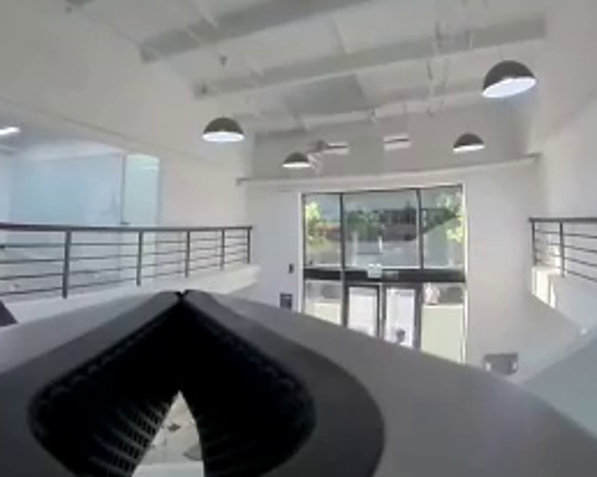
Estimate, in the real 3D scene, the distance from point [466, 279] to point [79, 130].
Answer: 623 centimetres.
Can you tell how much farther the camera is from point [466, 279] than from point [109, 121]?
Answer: 285 centimetres.
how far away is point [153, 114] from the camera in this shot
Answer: 405 centimetres.
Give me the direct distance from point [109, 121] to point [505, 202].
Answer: 613 centimetres.
